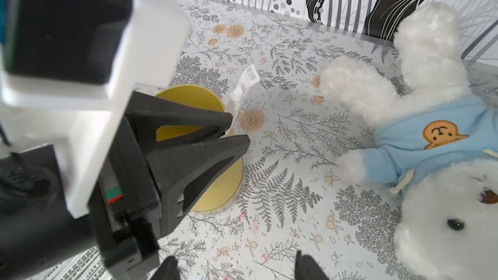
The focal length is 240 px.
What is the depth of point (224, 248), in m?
0.341
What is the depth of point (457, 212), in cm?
23.3
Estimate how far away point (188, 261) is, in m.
0.341
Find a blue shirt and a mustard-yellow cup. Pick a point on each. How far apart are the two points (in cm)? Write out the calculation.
Blue shirt: at (441, 137), depth ~ 26.9 cm
Mustard-yellow cup: at (201, 95), depth ~ 28.5 cm
Gap across the image ~ 27.3 cm
Depth gap = 28.5 - 26.9 = 1.6 cm
Straight-line distance = sqrt(gap across the image**2 + depth gap**2) = sqrt(27.3**2 + 1.6**2) = 27.3 cm
